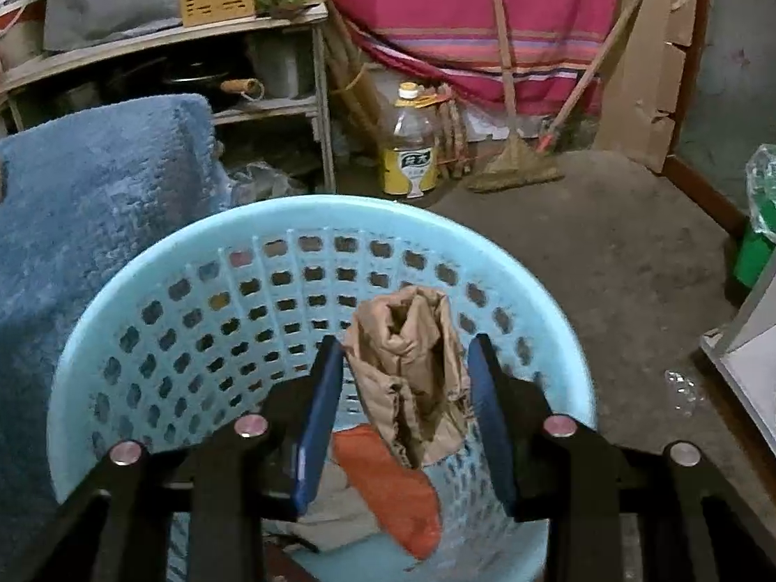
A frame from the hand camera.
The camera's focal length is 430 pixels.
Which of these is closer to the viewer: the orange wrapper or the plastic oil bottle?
orange wrapper
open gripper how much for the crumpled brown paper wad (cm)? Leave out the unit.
3.0
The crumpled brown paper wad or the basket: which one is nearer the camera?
crumpled brown paper wad
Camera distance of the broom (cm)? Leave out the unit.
127.8
